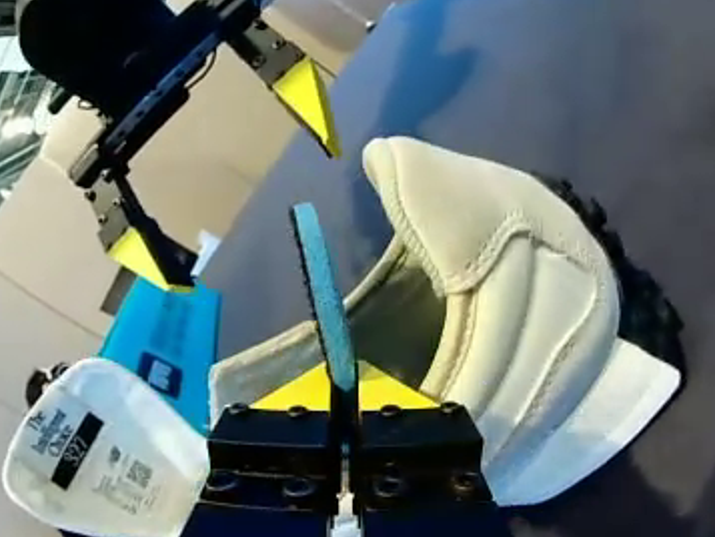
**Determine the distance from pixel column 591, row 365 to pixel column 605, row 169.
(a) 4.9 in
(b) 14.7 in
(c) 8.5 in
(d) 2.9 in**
(a) 4.9 in

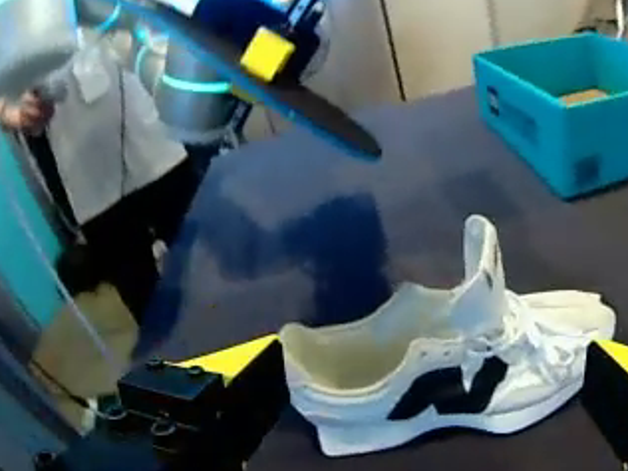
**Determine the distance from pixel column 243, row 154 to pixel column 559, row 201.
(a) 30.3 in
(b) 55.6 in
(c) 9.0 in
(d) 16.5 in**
(a) 30.3 in

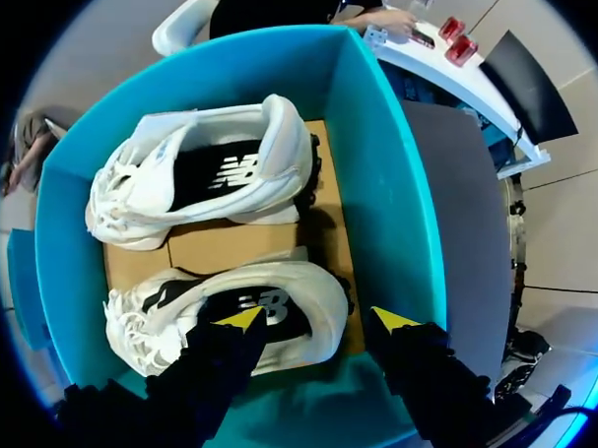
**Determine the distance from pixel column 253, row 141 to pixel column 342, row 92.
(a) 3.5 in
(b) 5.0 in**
(a) 3.5 in

